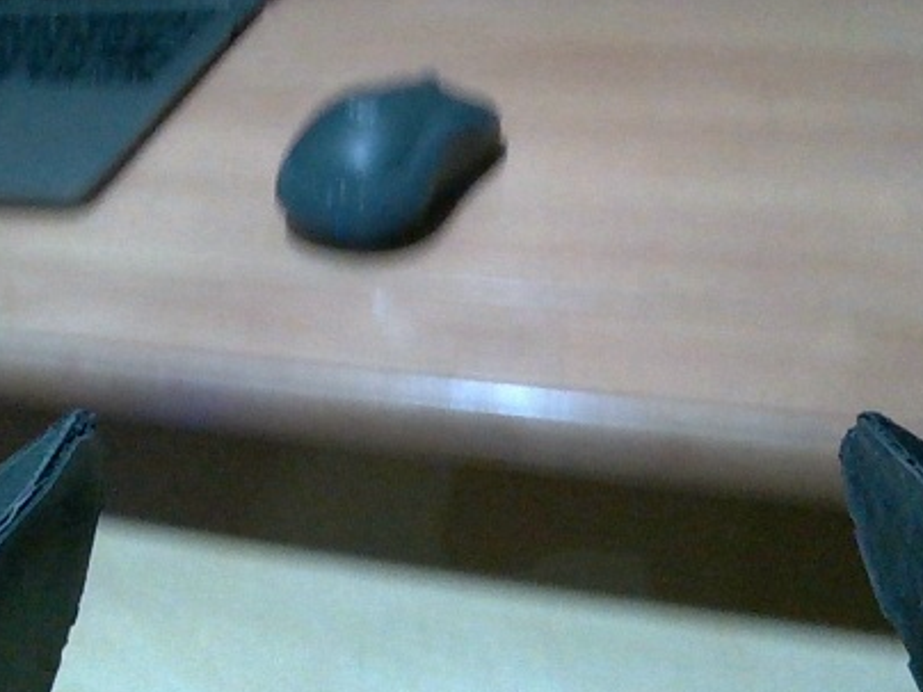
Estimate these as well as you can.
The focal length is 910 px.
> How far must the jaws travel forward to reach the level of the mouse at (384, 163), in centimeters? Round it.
I'd say 19cm.
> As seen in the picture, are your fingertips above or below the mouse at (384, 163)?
The fingertips appear below the mouse at (384, 163) in the picture.
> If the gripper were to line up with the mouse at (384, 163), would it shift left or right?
It's left for the mouse at (384, 163).
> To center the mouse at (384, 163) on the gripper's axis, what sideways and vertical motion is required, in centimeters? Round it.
It's 1cm to the left and 5cm down in the gripper's frame.
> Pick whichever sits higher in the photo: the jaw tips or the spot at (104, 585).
In the photo, the jaw tips appear higher than the spot at (104, 585).
